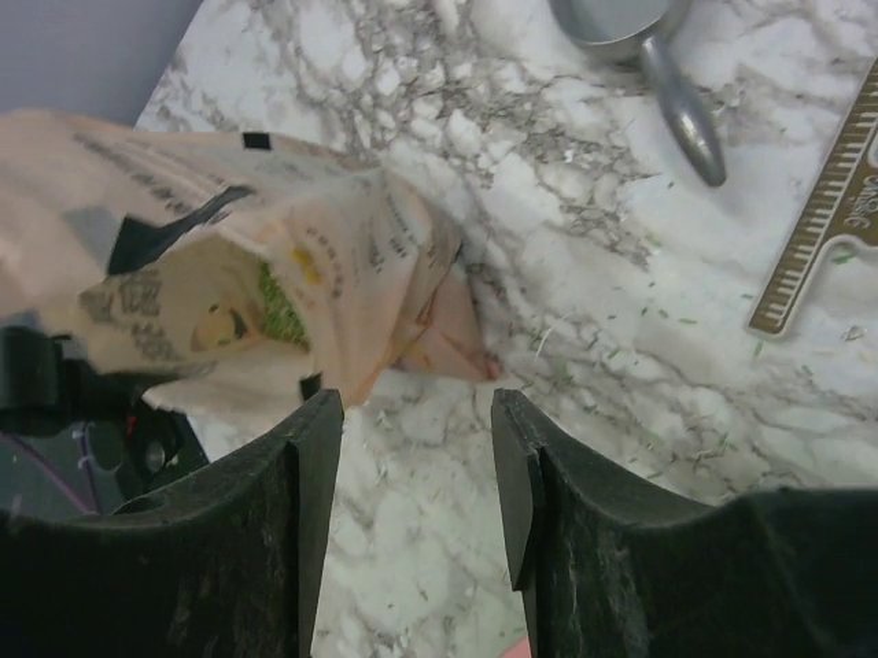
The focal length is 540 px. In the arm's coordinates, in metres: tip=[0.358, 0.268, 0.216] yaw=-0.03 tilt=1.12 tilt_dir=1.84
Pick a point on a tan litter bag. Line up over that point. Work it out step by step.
Tan litter bag: pixel (144, 240)
Where the gripper would land: (598, 407)
Gap right in the picture ≈ -0.123 m
Gap up in the picture ≈ 0.064 m
Picture right, in the arm's axes = (cos(yaw), sin(yaw)) = (cos(-0.03), sin(-0.03)) = (1.000, -0.030)
Picture up, in the arm's axes = (-sin(yaw), cos(yaw)) = (0.030, 1.000)
Move = gap right * picture right + gap up * picture up = -0.123 * (1.000, -0.030) + 0.064 * (0.030, 1.000) = (-0.121, 0.068) m
Target = tip + move = (0.358, 0.268) + (-0.121, 0.068) = (0.237, 0.336) m
Distance to move = sqrt((-0.121)^2 + 0.068^2) = 0.139 m
Already lined up (within 0.02 m)? 0.139 >= 0.02, so no
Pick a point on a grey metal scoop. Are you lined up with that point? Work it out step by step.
Grey metal scoop: pixel (605, 26)
Where the gripper would land: (598, 407)
Gap right in the picture ≈ 0.020 m
Gap up in the picture ≈ 0.238 m
Picture right, in the arm's axes = (cos(yaw), sin(yaw)) = (cos(-0.03), sin(-0.03)) = (1.000, -0.030)
Picture up, in the arm's axes = (-sin(yaw), cos(yaw)) = (0.030, 1.000)
Move = gap right * picture right + gap up * picture up = 0.020 * (1.000, -0.030) + 0.238 * (0.030, 1.000) = (0.027, 0.237) m
Target = tip + move = (0.358, 0.268) + (0.027, 0.237) = (0.385, 0.505) m
Distance to move = sqrt(0.027^2 + 0.237^2) = 0.239 m
Lined up (within 0.02 m)? 0.239 >= 0.02, so no
